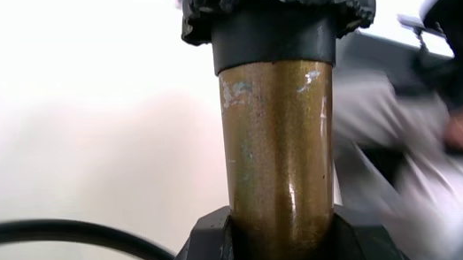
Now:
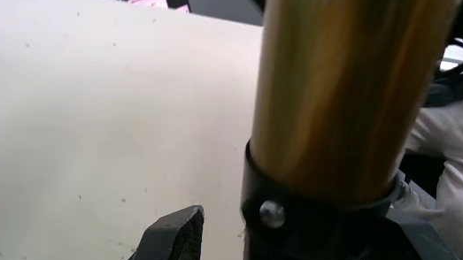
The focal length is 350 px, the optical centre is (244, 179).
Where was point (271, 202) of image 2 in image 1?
moved
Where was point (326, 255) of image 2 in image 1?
on the gripper
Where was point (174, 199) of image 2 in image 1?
out of view
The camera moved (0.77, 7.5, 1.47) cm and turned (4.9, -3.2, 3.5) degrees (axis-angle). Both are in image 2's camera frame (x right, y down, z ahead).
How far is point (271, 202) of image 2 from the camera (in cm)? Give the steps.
Match in image 1: it moved, so can't triangulate
Estimated depth ≈ 6.5 cm
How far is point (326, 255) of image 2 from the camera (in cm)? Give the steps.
Match in image 1: it moves with the camera, so can't triangulate
Estimated depth ≈ 6.8 cm
